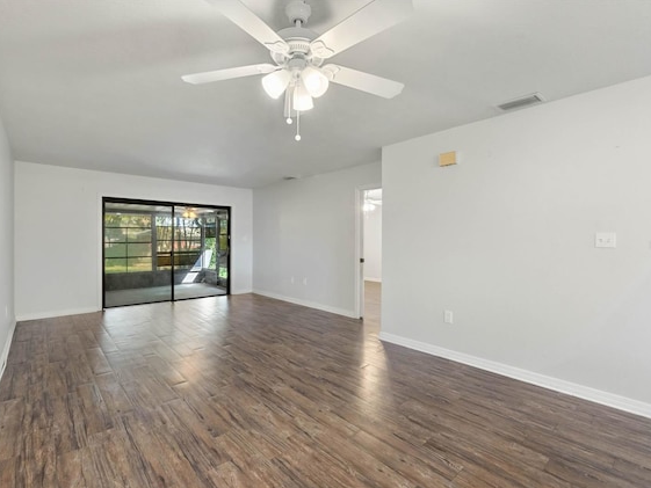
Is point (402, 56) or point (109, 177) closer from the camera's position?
point (402, 56)

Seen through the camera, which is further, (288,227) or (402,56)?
(288,227)

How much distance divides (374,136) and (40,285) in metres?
5.52

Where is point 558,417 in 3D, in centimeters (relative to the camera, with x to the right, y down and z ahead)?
(169, 127, 238)

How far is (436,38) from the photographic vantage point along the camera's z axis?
191cm

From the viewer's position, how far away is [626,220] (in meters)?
2.50

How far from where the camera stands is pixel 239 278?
288 inches

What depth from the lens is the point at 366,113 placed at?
298 cm

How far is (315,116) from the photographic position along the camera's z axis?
3054 mm

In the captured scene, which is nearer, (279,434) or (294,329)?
(279,434)

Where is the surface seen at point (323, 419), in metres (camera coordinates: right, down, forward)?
(-0.02, 1.25, 2.30)

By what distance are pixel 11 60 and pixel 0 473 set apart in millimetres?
2533

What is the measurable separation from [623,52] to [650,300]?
173 cm

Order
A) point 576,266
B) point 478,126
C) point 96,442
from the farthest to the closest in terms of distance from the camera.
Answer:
1. point 478,126
2. point 576,266
3. point 96,442

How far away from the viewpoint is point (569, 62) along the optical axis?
218 centimetres

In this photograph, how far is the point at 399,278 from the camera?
3.91 meters

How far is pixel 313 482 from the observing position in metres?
1.72

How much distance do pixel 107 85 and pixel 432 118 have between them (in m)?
2.79

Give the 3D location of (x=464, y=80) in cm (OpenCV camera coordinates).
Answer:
(103, -121, 241)

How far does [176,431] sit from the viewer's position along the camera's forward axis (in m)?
2.12

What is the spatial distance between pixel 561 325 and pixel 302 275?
420cm

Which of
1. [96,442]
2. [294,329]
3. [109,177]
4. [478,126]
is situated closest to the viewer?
[96,442]

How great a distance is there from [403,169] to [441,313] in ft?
5.59
